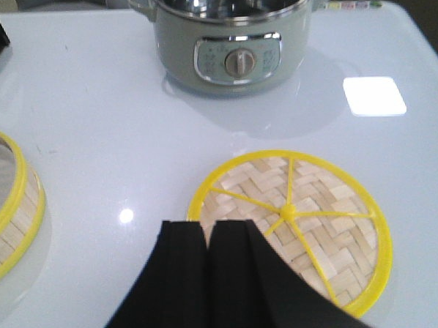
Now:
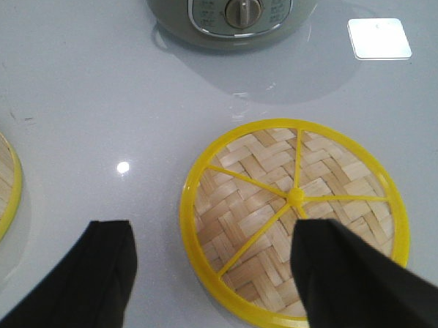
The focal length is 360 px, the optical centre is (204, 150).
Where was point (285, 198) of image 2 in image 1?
[278, 214]
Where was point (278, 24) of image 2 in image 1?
[270, 73]
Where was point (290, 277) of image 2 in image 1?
hidden
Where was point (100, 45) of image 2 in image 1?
[117, 92]
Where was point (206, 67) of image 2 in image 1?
[209, 109]
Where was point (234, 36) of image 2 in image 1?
[233, 83]
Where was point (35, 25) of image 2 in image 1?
[61, 77]
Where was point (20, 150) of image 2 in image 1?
[44, 178]
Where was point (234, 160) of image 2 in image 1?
[233, 183]
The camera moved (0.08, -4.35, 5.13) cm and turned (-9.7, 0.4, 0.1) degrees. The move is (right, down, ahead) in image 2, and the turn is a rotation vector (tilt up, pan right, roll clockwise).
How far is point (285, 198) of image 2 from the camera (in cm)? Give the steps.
Same point in image 1: (278, 214)
Lens distortion: small
With the camera's turn undone = (278, 214) rotated by (9.7, -0.4, -0.1) degrees = (274, 152)
Shift in y = 152 - 198 = -46 px
Pixels from centre = 152 - 150 = 2 px
Depth = (focal length · move down - pixels from centre · move ahead) / shift = (360 · (-4.35) - 2 · 5.13) / (-46) = (-1566 - 10.26) / (-46) = -1576.26 / (-46) = 34.3 cm
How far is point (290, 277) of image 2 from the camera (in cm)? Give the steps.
Same point in image 1: hidden, so can't triangulate
Depth by eye ≈ 31.2 cm
